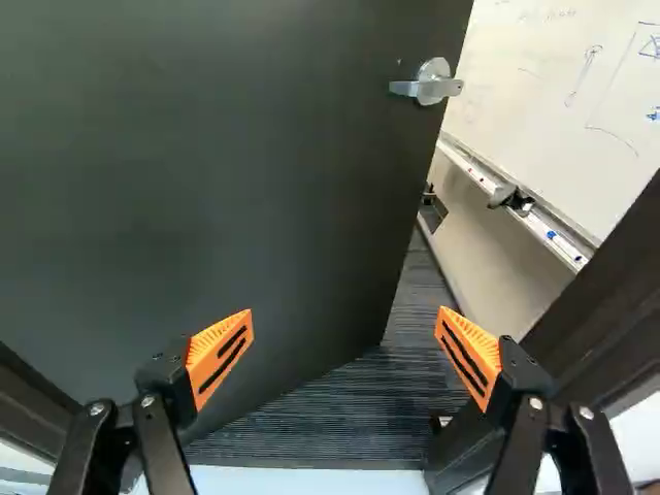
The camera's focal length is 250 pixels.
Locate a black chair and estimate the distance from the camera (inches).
This image doesn't seem to have a black chair in it.
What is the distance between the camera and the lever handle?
roughly 18 inches
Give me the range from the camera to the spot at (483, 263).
roughly 47 inches
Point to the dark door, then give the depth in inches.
(228, 156), 16 inches
